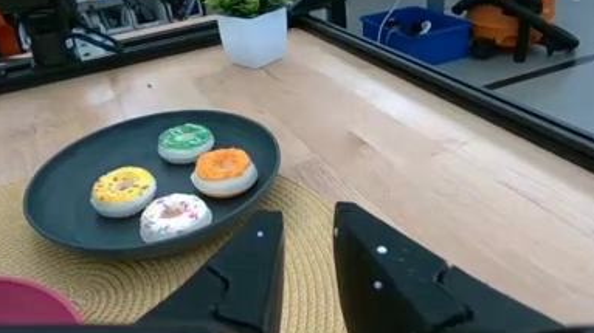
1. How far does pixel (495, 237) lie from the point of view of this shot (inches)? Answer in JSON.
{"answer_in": 13.0}
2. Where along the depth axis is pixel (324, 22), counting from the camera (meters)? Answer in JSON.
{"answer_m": 0.739}
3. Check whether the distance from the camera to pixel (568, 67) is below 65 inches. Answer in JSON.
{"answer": false}
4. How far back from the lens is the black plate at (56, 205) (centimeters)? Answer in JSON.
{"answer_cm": 37.0}
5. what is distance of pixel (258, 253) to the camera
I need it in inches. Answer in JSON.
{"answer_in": 3.1}
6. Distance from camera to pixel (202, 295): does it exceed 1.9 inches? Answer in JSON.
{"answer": true}
